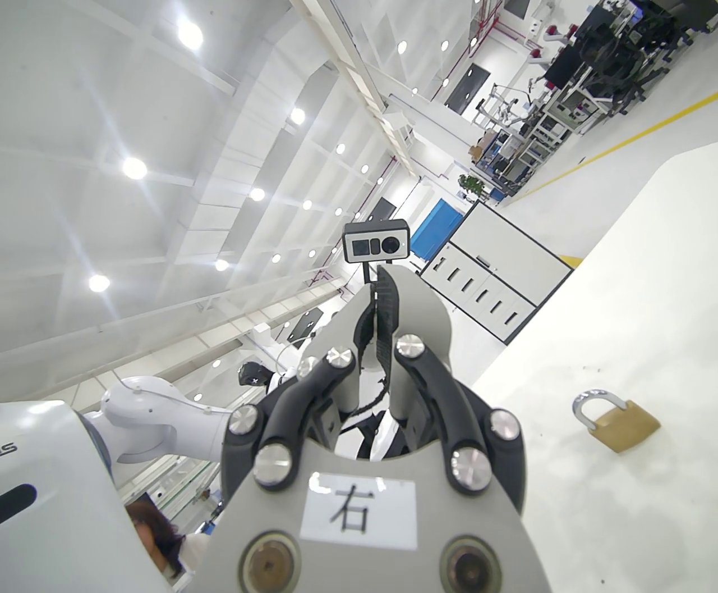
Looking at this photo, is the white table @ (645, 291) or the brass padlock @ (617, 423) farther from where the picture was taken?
white table
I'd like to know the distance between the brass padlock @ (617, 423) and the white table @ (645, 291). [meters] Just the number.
0.19
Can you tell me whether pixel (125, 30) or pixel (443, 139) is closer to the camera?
pixel (125, 30)
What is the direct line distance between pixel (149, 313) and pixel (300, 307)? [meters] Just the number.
2.99
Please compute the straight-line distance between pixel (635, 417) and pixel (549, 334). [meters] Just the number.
0.24
